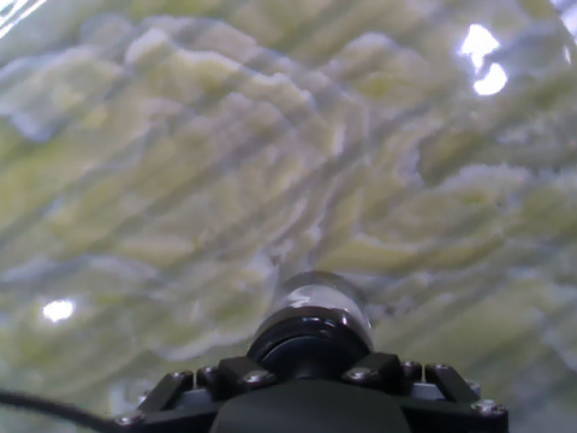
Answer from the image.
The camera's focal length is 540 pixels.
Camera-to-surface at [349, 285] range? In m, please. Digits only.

0.352

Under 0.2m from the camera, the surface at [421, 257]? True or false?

False

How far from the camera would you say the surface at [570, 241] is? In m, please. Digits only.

0.338

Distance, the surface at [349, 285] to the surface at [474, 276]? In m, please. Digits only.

0.081

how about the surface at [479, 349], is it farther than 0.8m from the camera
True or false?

False

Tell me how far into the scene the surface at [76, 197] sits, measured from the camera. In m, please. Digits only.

0.360

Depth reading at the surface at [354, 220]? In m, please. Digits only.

0.348

